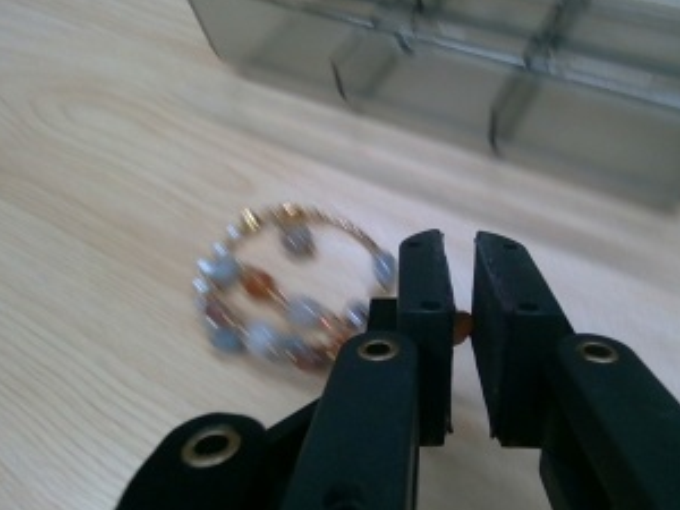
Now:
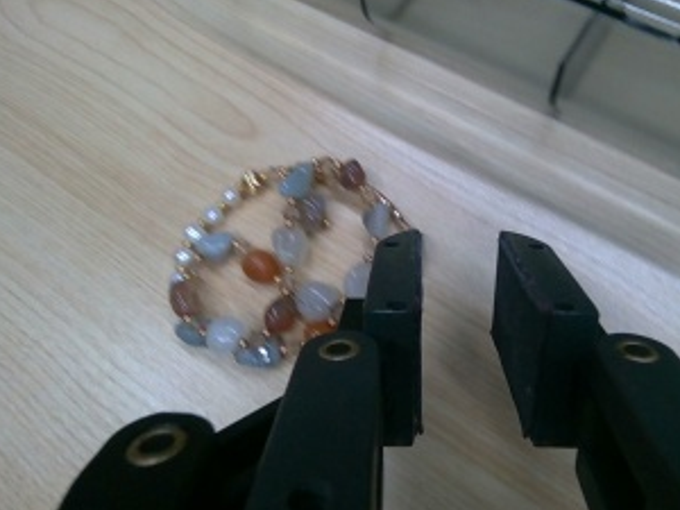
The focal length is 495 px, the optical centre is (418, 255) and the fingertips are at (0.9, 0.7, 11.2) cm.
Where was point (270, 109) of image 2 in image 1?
[265, 172]
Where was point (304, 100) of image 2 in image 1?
[293, 164]
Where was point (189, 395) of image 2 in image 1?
[203, 407]
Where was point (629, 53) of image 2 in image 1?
[551, 103]
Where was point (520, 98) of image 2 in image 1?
[467, 145]
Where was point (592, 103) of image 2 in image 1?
[526, 143]
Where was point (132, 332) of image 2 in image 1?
[144, 354]
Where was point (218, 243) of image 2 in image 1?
[227, 270]
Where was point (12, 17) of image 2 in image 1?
[45, 117]
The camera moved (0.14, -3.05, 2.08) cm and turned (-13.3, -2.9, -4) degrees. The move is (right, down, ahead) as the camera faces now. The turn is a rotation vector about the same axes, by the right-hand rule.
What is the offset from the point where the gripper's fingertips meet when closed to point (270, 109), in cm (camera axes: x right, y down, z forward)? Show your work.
Match in image 1: (265, 172)
Lens distortion: small
With the camera's turn undone = (265, 172) rotated by (13.3, 2.9, 4) degrees = (293, 38)
Parallax in y = 38 - 109 = -71 px
Pixels from centre = 38 - 255 = -217 px
Depth = (focal length · move down - pixels from centre · move ahead) / parallax = (495 · (-3.05) - (-217) · 2.08) / (-71) = (-1509.75 - (-451.36)) / (-71) = -1058.39 / (-71) = 14.9 cm
Right of the camera = (x - centre x) · depth / focal length = (270 - 418) · 14.9 / 495 = -4.5 cm
Down from the camera = (y - centre y) · depth / focal length = (109 - 255) · 14.9 / 495 = -4.4 cm
From the fingertips = (right, down, depth) - fingertips = (-4.5, -4.4, 14.9) - (0.9, 0.7, 11.2) = (-5.4, -5.1, 3.7) cm
Between the fingers? no
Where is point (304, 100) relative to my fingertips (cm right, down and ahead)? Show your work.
Match in image 1: (293, 164)
Lens distortion: small
With the camera's turn undone = (293, 164) rotated by (13.3, 2.9, 4) degrees = (322, 31)
Parallax in y = 31 - 100 = -69 px
Pixels from centre = 31 - 255 = -224 px
Depth = (focal length · move down - pixels from centre · move ahead) / parallax = (495 · (-3.05) - (-224) · 2.08) / (-69) = (-1509.75 - (-465.92)) / (-69) = -1043.83 / (-69) = 15.1 cm
Right of the camera = (x - centre x) · depth / focal length = (304 - 418) · 15.1 / 495 = -3.5 cm
Down from the camera = (y - centre y) · depth / focal length = (100 - 255) · 15.1 / 495 = -4.7 cm
From the fingertips = (right, down, depth) - fingertips = (-3.5, -4.7, 15.1) - (0.9, 0.7, 11.2) = (-4.4, -5.4, 3.9) cm
Between the fingers? no
